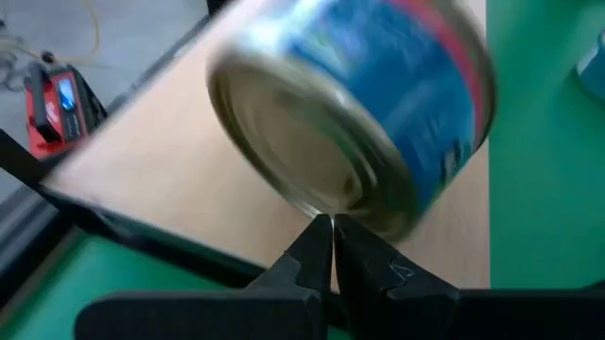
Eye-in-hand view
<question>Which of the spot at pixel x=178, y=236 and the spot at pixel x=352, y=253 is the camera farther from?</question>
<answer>spot at pixel x=178, y=236</answer>
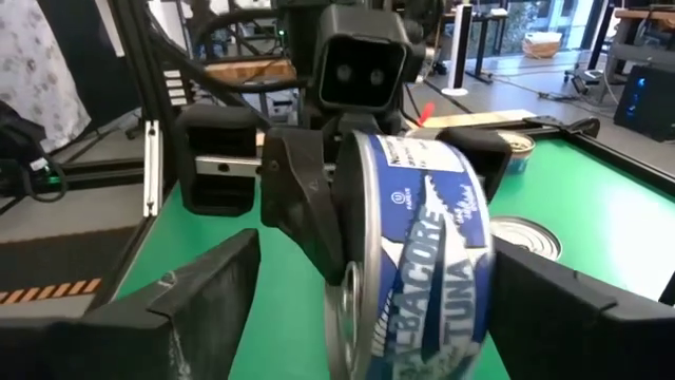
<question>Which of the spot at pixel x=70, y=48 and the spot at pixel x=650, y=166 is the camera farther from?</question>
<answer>spot at pixel x=70, y=48</answer>
